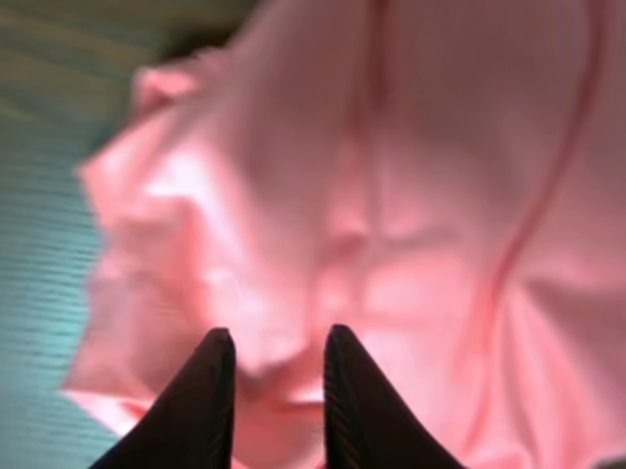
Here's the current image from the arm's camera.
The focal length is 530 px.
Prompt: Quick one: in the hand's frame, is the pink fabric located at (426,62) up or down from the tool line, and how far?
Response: Move the gripper 3.8 centimeters up.

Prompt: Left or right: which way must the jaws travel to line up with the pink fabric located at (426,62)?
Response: Confirmed: right.

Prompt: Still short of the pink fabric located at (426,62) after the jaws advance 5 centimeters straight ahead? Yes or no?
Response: yes

